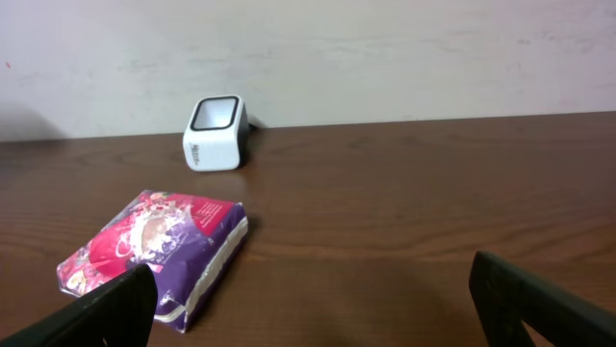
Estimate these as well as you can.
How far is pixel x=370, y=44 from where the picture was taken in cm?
51.5 cm.
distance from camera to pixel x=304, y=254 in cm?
32.8 cm.
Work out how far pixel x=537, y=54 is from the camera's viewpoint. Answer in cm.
49.3 cm.
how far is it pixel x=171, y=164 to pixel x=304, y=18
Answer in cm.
33.1 cm.
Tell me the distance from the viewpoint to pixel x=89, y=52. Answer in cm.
58.2 cm.
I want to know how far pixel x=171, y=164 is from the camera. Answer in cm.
53.8 cm.
